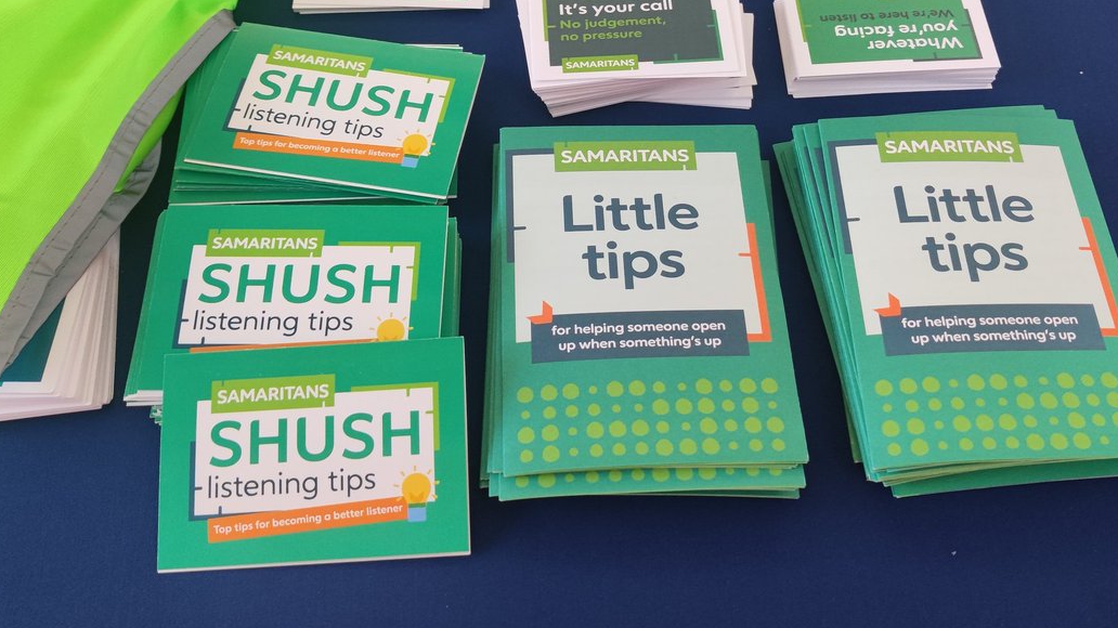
How far does the green printed card seen at <975, 301> lie from the point of view of this shot? (Unit: m) Answer: 0.507
How far does the camera sit from the point at <816, 309>? (Unit: m) Answer: 0.529
Please estimate how far the point at <472, 175> lies from the green printed card seen at <975, 301>. (Unit: m) Answer: 0.201
